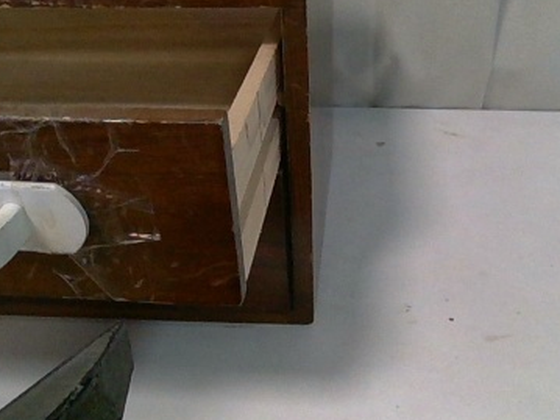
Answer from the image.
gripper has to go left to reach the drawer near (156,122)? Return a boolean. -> True
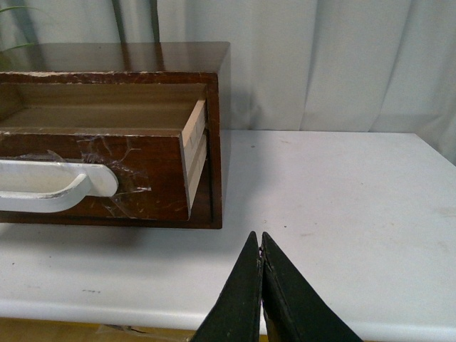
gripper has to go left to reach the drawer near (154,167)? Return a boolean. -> True
